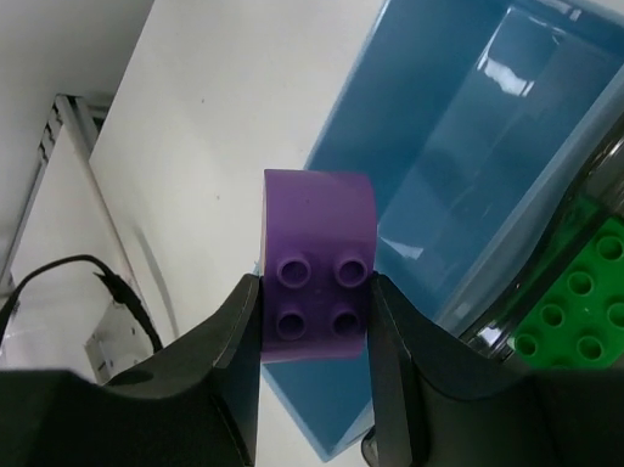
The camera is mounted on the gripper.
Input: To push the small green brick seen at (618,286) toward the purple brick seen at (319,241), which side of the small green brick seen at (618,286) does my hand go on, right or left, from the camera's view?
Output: Right
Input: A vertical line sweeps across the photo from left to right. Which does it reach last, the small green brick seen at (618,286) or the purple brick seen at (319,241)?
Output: The small green brick
